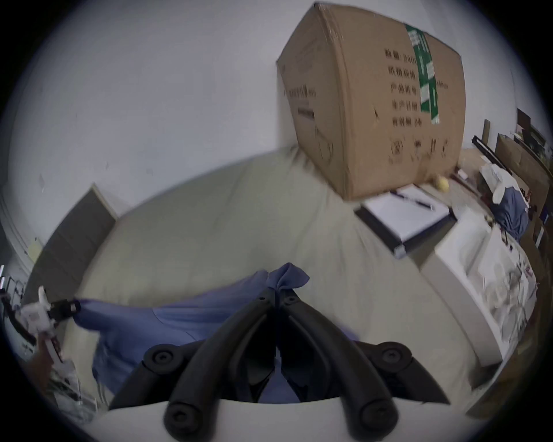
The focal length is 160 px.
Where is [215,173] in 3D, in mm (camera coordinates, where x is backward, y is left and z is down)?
(-805, 319, -253)

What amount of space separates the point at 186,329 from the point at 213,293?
3.65 inches

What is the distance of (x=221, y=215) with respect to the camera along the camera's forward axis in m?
0.496

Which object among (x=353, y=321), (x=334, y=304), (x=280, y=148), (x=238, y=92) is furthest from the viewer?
(x=280, y=148)

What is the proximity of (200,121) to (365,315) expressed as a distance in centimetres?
101.2

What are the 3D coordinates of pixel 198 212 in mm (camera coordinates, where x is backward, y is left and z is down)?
(-550, 282, -33)

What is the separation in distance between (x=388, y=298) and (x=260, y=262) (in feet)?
0.831

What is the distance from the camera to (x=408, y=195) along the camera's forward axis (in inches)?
13.94

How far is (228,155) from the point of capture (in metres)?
0.871

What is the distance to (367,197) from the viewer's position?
39.8 cm

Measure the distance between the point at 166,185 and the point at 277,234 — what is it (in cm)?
93.8

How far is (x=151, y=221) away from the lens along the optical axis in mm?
622

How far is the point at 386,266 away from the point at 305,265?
159 millimetres

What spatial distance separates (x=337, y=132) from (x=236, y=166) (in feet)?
1.942

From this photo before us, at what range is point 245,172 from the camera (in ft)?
2.323

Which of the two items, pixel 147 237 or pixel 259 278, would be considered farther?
pixel 147 237

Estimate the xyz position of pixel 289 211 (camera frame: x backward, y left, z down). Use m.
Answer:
(-0.432, -0.034, -0.026)

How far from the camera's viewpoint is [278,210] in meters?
0.446

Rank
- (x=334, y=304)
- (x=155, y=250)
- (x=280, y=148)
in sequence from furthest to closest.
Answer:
(x=280, y=148) → (x=155, y=250) → (x=334, y=304)

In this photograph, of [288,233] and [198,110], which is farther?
[198,110]

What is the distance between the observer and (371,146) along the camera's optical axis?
30.8 centimetres

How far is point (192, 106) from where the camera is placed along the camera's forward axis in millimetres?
650

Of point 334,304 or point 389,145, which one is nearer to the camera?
point 334,304
